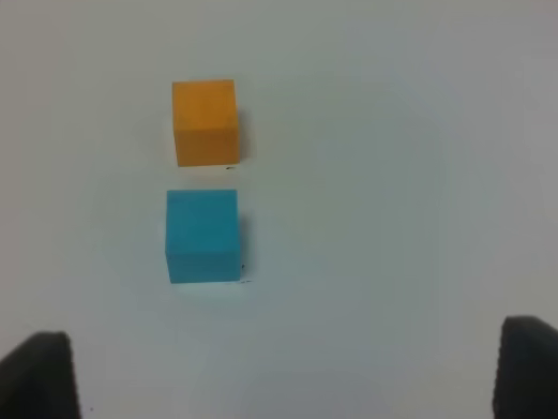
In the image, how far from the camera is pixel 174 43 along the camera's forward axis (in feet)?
1.682

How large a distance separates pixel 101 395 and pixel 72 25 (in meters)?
0.317

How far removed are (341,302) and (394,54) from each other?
0.227 metres

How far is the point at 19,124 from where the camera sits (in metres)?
0.456

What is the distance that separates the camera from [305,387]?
1.141 feet

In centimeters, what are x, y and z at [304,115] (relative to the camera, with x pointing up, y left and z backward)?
(6.9, -1.9, -46.8)

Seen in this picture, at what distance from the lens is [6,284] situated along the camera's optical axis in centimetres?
37.9

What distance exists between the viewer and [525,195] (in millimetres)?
429

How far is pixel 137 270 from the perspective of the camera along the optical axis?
0.387m

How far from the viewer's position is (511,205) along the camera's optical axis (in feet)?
1.392

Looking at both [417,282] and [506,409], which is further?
[417,282]

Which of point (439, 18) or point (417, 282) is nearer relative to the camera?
point (417, 282)

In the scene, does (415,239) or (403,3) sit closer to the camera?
(415,239)

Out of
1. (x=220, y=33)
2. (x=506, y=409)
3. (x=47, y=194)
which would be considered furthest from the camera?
(x=220, y=33)

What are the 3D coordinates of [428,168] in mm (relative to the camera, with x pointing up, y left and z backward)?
(28, -101, -441)

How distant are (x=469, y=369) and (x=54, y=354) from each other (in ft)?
0.961

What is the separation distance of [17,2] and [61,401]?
1.674 ft

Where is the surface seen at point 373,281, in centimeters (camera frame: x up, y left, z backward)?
(-4.3, -5.6, -38.8)

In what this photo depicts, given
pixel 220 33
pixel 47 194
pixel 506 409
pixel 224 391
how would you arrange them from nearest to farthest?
1. pixel 506 409
2. pixel 224 391
3. pixel 47 194
4. pixel 220 33

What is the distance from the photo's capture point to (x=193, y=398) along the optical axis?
34.3cm

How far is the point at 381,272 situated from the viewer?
15.41 inches

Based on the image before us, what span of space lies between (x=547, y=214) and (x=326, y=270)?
0.149 m

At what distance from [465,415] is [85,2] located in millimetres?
431
